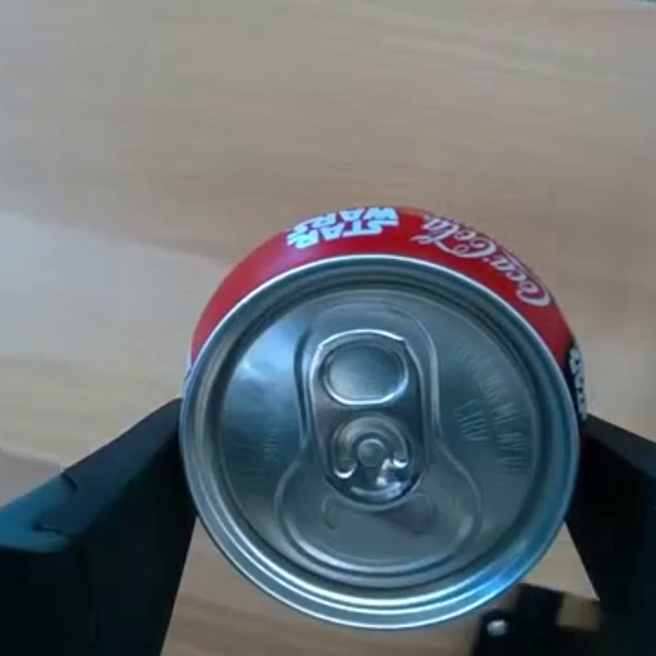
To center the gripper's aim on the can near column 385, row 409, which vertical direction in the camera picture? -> In image space, the end effector points at the can near column 385, row 409 after moving up.
